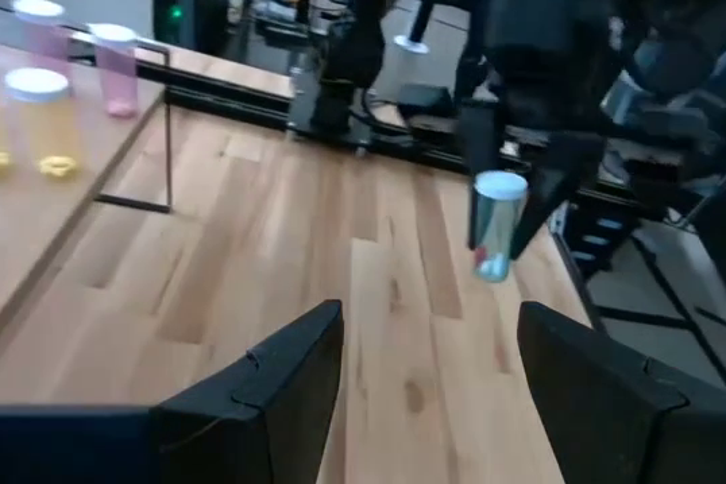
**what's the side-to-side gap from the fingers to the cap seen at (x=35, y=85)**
208mm to the left or so.

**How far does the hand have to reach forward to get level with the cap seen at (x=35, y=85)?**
Approximately 153mm.

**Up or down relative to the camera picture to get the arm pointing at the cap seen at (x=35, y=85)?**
Shift up.

